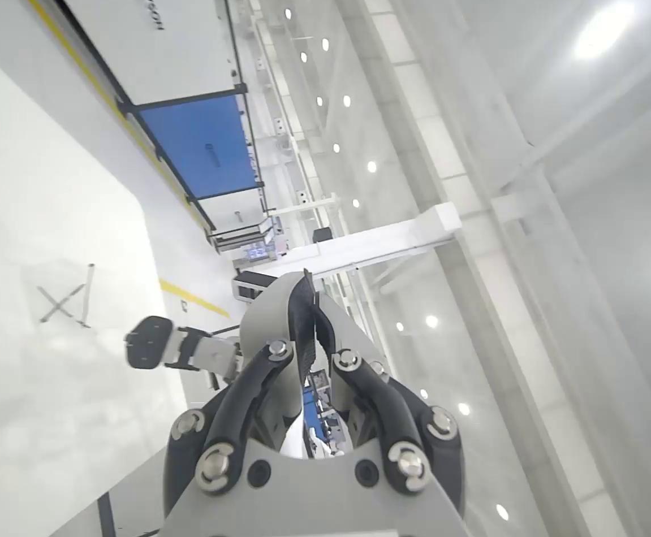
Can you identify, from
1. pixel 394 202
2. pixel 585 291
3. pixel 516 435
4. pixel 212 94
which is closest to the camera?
pixel 212 94

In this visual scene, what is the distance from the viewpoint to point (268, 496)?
0.052m

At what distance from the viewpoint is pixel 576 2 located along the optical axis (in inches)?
71.83

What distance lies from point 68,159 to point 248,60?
5321 mm

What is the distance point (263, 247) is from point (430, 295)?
7.855 ft

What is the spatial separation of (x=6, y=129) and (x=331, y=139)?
4.484 meters

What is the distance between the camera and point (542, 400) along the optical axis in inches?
84.14

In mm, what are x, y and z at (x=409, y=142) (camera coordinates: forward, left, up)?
(2973, -927, 1421)

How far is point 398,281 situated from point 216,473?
3.868 m

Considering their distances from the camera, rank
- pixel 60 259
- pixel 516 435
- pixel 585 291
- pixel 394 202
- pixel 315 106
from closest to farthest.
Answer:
pixel 60 259, pixel 585 291, pixel 516 435, pixel 394 202, pixel 315 106

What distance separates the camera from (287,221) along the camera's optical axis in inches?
167.95

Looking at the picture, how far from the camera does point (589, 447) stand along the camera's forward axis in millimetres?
2161

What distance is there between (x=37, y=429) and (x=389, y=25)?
3.924m

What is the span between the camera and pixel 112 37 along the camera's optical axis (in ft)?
4.033

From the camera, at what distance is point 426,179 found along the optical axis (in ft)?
9.497

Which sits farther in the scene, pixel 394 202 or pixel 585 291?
pixel 394 202

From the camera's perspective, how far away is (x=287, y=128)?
443.2 centimetres

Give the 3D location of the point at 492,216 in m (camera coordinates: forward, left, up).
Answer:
(2.472, -1.518, 0.475)

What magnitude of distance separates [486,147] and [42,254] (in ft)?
9.955

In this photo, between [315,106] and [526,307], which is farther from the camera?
[315,106]

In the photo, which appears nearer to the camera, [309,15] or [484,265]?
[484,265]

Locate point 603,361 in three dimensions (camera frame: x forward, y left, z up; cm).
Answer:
(201.1, -202.4, -68.8)

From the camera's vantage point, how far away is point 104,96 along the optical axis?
1.587 metres
